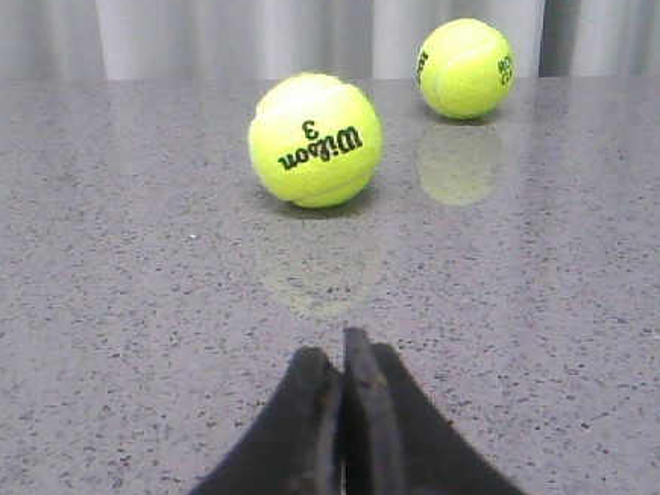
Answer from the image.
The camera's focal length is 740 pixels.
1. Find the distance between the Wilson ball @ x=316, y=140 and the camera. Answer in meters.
Around 0.357 m.
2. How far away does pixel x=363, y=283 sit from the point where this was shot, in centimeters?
The depth is 32.0 cm.
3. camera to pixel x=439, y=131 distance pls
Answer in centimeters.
Its depth is about 50.6 cm.
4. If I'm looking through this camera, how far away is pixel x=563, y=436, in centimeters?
Pixel x=563, y=436 sits about 23.1 cm away.
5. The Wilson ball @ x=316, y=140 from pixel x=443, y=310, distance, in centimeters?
Close to 11.0 cm.
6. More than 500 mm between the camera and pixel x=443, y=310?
Nope
